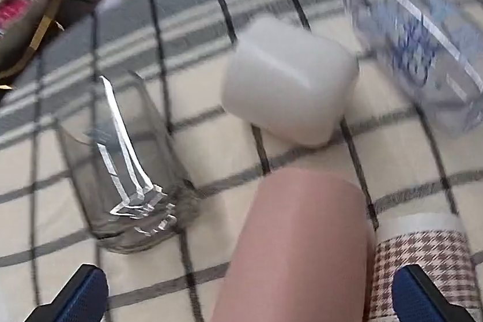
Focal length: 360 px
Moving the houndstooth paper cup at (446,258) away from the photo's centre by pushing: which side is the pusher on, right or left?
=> left
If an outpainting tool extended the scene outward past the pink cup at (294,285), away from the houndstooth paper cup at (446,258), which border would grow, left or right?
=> left
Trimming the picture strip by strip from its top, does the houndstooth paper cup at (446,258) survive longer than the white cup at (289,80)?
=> yes
